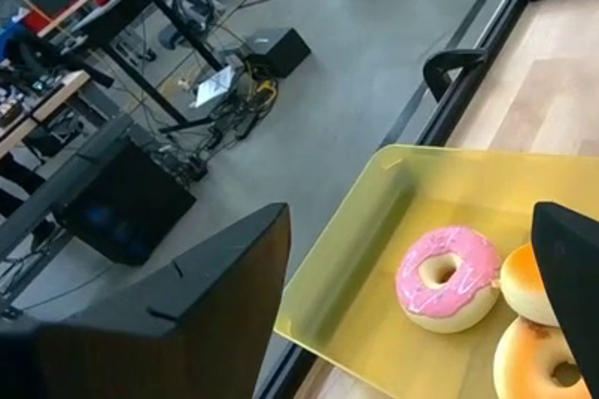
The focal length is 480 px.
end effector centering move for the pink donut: Right 2.0 inches / down 6.6 inches
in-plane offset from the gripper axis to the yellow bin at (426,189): Right 1.7 inches / down 5.8 inches
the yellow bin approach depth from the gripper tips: 12.3 inches
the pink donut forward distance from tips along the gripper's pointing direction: 8.6 inches
